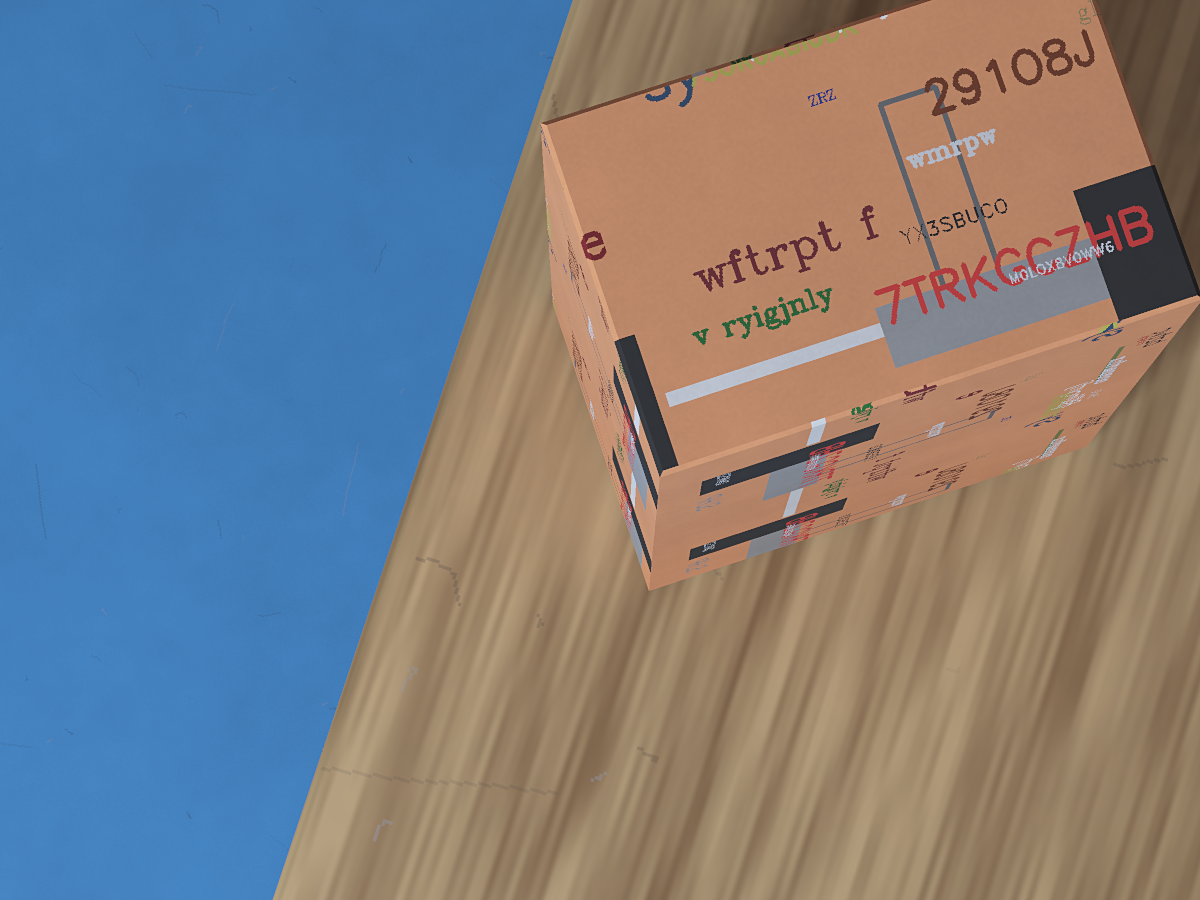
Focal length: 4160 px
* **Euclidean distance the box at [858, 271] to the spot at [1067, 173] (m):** 0.04
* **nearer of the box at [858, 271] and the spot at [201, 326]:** box at [858, 271]
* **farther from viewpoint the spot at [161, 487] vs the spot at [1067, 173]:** spot at [161, 487]
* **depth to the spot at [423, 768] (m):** 0.83
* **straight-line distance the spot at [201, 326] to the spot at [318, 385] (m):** 0.05
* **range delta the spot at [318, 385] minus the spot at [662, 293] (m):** 0.97
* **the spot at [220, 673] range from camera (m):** 1.62
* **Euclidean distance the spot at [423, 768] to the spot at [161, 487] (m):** 0.82
